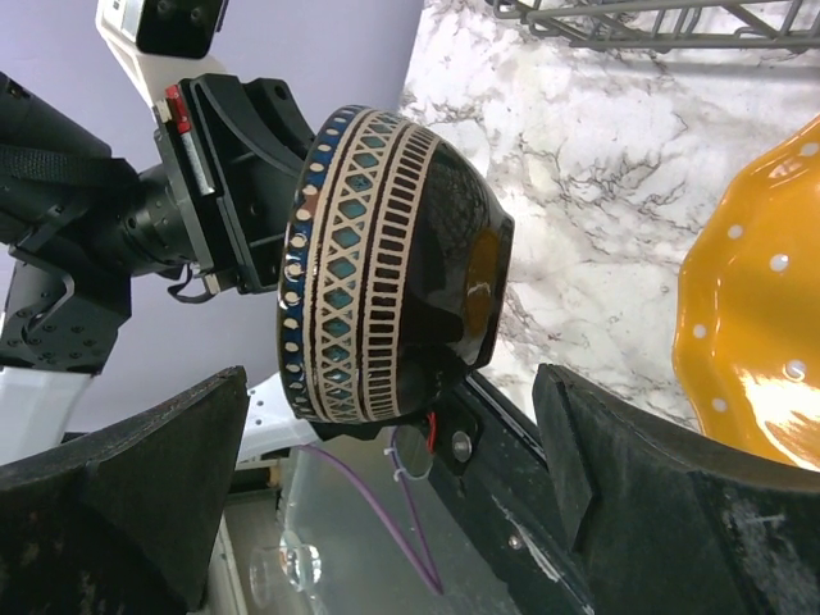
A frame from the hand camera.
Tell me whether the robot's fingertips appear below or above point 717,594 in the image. above
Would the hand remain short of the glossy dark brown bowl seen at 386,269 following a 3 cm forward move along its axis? no
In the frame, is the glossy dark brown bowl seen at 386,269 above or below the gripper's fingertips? above
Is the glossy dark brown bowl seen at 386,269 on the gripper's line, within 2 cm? no
